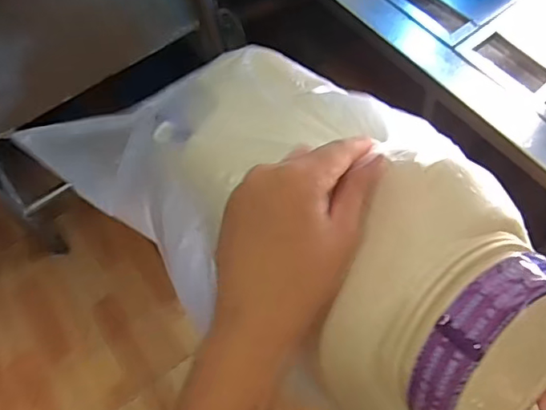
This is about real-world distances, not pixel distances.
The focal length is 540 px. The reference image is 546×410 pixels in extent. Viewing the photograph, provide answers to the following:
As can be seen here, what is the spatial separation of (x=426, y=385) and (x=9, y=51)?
4.074 feet

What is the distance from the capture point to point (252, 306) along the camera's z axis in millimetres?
289

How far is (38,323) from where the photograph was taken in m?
1.642

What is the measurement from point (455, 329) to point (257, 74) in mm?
318

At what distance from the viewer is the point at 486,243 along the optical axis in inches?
11.82

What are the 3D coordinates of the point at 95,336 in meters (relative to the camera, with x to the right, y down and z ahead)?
(-0.459, 0.337, 1.614)

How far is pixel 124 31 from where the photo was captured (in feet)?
4.478

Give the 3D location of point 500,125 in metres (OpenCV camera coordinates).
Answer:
(0.443, -0.152, 0.984)

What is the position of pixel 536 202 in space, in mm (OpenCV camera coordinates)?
(793, -6, 1538)

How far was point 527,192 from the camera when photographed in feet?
5.072

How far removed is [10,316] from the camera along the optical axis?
1.782m

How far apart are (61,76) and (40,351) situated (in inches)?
29.31

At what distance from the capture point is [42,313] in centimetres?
164.0

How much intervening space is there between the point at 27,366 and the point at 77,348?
0.160 metres

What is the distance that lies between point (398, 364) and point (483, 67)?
2.981 feet

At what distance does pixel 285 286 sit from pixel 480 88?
0.891 meters

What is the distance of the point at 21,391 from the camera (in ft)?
5.371

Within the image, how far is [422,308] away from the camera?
29.4 centimetres
